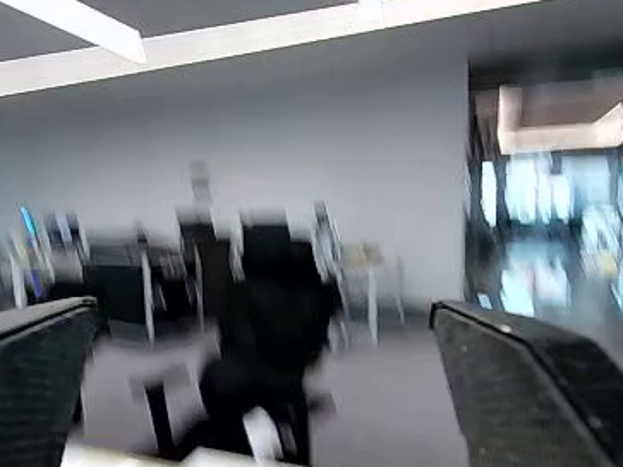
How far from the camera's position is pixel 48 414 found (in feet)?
0.244

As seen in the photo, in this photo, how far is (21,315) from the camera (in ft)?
0.246

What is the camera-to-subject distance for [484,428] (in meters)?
0.079

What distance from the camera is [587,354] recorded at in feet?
0.230

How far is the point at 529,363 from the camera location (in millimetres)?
69

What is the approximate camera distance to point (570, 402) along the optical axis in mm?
62

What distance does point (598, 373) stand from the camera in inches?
2.62
